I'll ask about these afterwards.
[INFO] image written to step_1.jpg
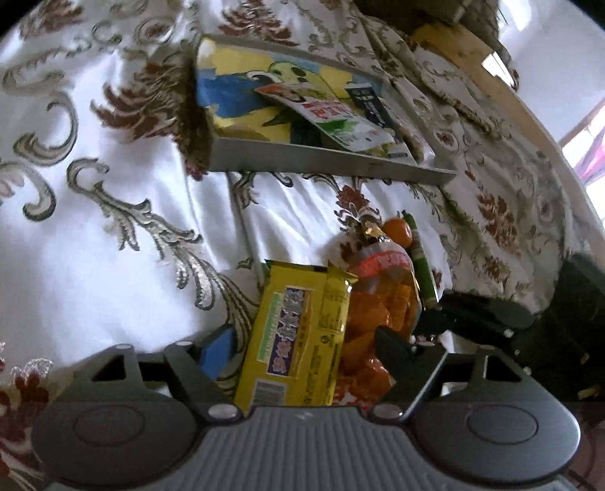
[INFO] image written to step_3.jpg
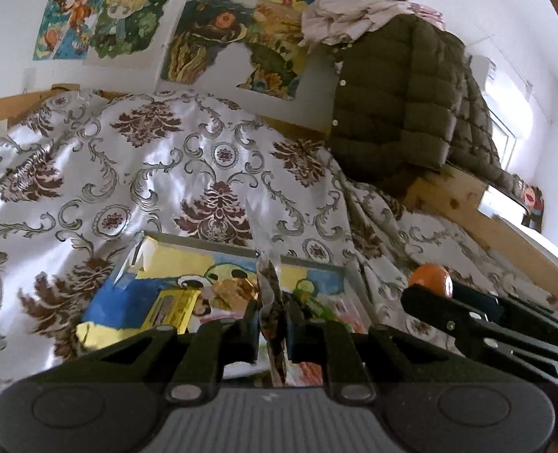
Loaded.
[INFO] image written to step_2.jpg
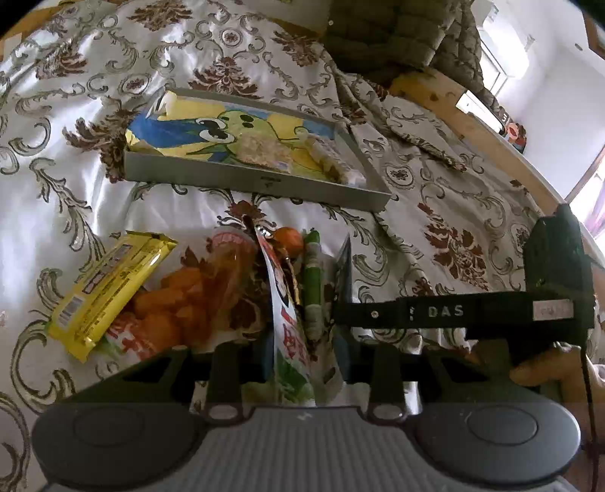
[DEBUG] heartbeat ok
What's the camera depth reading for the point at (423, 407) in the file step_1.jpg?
5.5 centimetres.
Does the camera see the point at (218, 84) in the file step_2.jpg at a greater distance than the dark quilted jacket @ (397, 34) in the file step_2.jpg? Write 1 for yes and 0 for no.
0
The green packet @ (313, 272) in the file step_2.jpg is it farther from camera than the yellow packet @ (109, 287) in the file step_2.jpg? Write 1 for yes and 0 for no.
1
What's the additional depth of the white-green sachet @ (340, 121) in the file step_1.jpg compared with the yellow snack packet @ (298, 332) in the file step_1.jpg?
12.3 centimetres.
